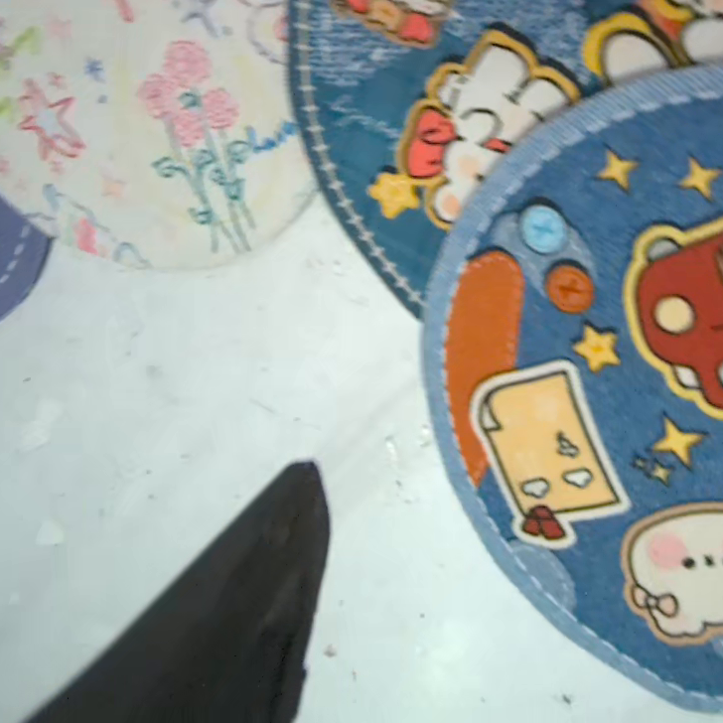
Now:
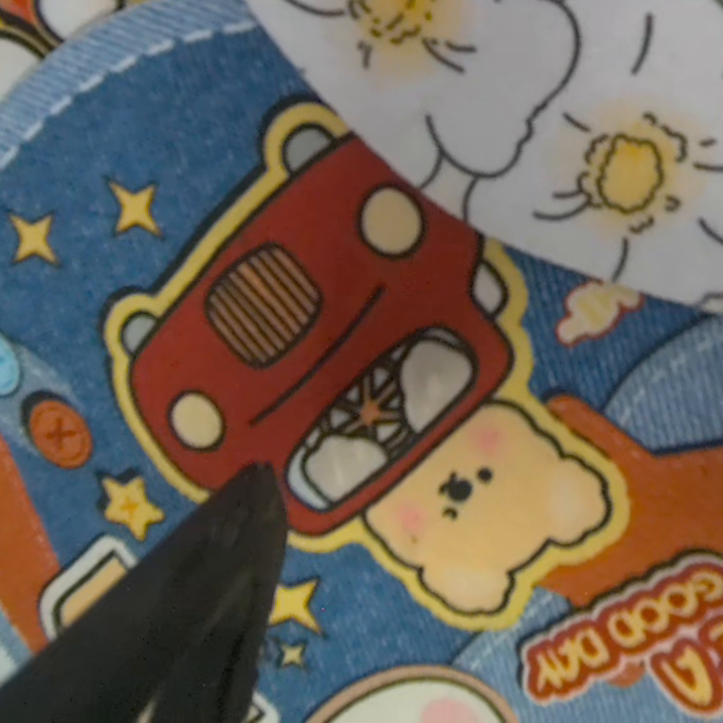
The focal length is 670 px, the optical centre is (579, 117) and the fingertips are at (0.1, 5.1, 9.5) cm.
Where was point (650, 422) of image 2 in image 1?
out of view
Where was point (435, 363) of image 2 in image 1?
out of view
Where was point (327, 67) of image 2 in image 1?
out of view
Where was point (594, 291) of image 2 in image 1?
out of view
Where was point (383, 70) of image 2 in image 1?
out of view
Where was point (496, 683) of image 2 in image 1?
out of view
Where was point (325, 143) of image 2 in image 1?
out of view
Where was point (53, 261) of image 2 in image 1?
[623, 187]
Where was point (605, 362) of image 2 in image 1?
out of view
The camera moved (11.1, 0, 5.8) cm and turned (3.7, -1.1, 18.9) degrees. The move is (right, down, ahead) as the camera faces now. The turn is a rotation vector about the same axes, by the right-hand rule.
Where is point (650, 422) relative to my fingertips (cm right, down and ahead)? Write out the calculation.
Match in image 1: out of view, so can't triangulate
Depth by eye ≈ 10.4 cm
Right of the camera ≈ 1.1 cm
Down from the camera ≈ 4.4 cm
From the fingertips = (right, down, depth) - fingertips = (1.1, 4.4, 10.4) - (0.1, 5.1, 9.5) = (1.0, -0.7, 0.9) cm
Would closing now pinch that exact spot? maybe
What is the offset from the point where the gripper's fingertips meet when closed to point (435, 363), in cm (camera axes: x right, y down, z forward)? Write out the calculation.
Match in image 1: out of view, so can't triangulate
Depth by eye ≈ 10.8 cm
Right of the camera ≈ -2.3 cm
Down from the camera ≈ 3.7 cm
From the fingertips = (right, down, depth) - fingertips = (-2.3, 3.7, 10.8) - (0.1, 5.1, 9.5) = (-2.4, -1.4, 1.3) cm
Would closing now pinch that exact spot? no
